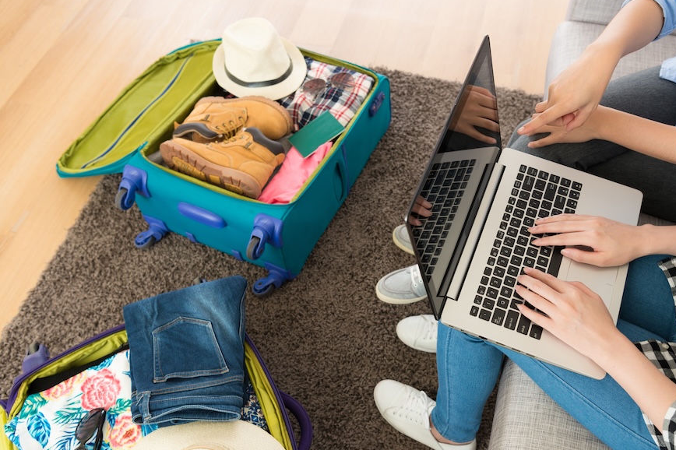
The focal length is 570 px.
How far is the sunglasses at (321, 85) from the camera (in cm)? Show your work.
Edges: (303, 91), (353, 78)
True span across the view ≈ 13.6 cm
Span in pixels = √((353 - 303)² + (91 - 78)²) = 52 px
Depth = focal length × true span / span in pixels = 570 × 13.6 / 52 = 149.1 cm
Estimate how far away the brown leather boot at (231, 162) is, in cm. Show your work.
Edges: (161, 144), (266, 183)
True span across the view ≈ 26.2 cm
Span in pixels = √((266 - 161)² + (183 - 144)²) = 112 px
Depth = focal length × true span / span in pixels = 570 × 26.2 / 112 = 133.3 cm
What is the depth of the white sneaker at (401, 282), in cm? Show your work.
Edges: (376, 295), (423, 281)
True span across the view ≈ 12.1 cm
Span in pixels = √((423 - 376)² + (295 - 281)²) = 49 px
Depth = focal length × true span / span in pixels = 570 × 12.1 / 49 = 140.8 cm
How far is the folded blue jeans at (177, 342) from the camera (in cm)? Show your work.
Edges: (185, 287), (185, 423)
True span across the view ≈ 24.8 cm
Span in pixels = 423 - 287 = 136 px
Depth = focal length × true span / span in pixels = 570 × 24.8 / 136 = 103.9 cm
